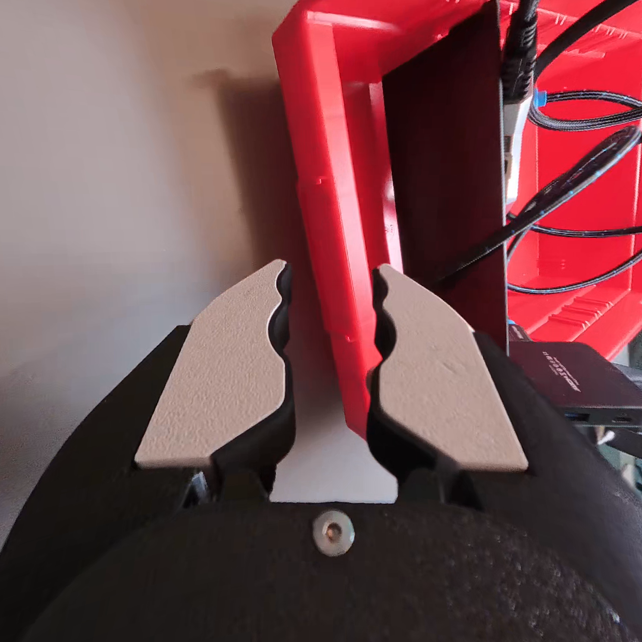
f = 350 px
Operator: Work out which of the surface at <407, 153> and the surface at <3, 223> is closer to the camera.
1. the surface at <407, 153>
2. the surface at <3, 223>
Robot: 2
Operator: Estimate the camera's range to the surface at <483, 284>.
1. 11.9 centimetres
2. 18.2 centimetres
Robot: 2
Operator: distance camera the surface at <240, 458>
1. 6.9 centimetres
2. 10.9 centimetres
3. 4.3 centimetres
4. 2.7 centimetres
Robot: 1
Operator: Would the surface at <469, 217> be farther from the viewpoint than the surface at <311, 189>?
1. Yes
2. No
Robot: 1
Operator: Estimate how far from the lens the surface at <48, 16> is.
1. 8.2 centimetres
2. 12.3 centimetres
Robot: 2
